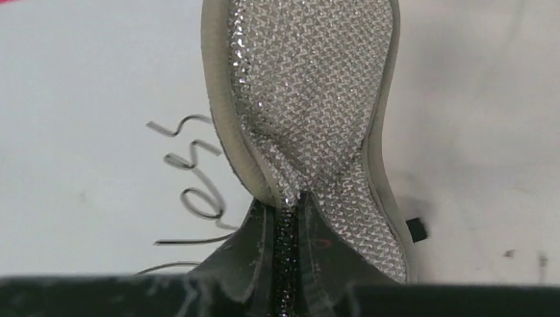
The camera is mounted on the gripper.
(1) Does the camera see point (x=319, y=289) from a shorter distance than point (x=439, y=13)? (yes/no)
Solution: yes
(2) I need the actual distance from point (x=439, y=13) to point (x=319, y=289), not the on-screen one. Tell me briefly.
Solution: roughly 227 mm
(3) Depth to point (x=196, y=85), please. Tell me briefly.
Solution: Point (x=196, y=85) sits about 268 mm away.
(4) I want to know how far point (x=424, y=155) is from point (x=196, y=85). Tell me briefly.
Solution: It's about 150 mm.
